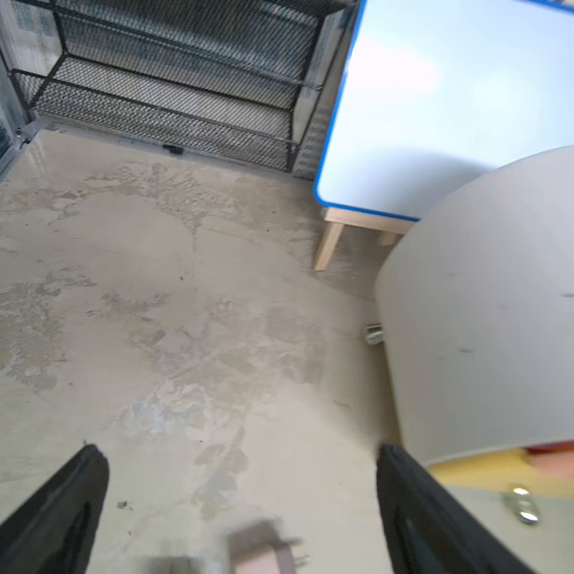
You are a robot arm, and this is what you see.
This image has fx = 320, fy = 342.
What is the depth gap between the gripper fingertips and the whiteboard located at [475, 84], along the approach direction only? Answer in centimetres. Just the number. 30.5
Which way, and how far, should the hand shift sideways to be centered on the whiteboard located at [475, 84]? Answer in centimetres. Just the number. Use signs: + is left. -22.8
Would you say the end effector should go up or down, in its camera view, to point directly at the whiteboard located at [475, 84]? up
